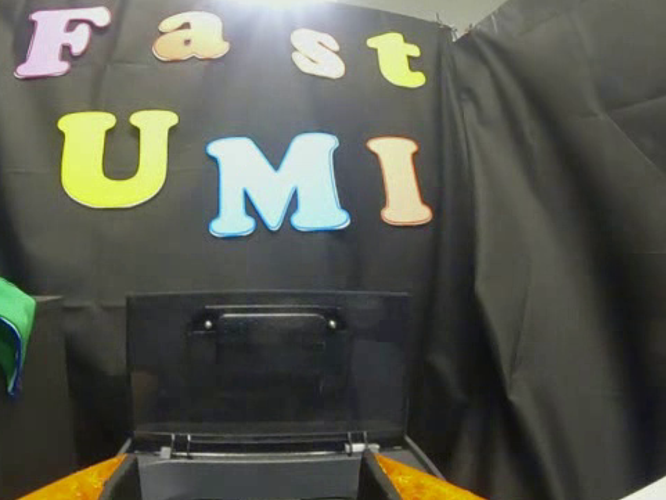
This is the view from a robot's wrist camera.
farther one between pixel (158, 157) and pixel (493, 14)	pixel (493, 14)
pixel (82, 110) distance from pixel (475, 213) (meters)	1.14
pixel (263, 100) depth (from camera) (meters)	1.20
